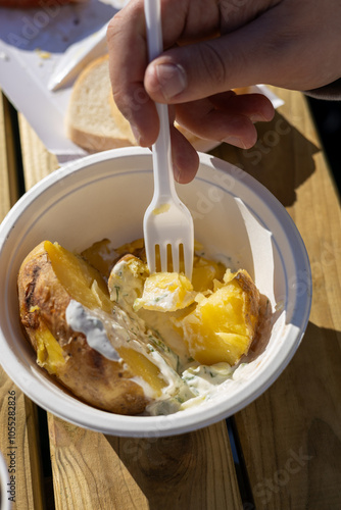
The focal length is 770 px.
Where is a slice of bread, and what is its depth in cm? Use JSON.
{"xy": [105, 114], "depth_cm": 50.3}
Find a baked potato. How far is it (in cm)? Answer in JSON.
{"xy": [134, 323], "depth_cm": 37.3}
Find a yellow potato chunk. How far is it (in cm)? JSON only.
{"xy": [223, 321], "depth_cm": 36.0}
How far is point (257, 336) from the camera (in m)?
0.370
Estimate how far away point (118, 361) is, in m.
0.332
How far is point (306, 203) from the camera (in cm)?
45.0
